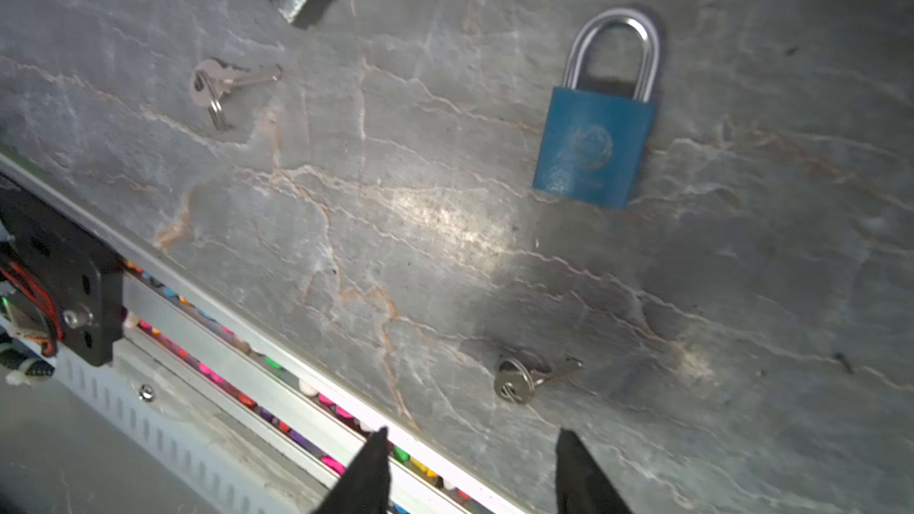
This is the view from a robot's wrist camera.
From the camera's view, the space between the small key at pixel <216, 79> and the blue padlock at pixel <598, 127> lies on which side of the small key at pixel <216, 79>, right or left?
right
If the image were flipped so that up becomes down, which side of the blue padlock at pixel <598, 127> would the small key at pixel <216, 79> be on, right or left?
left
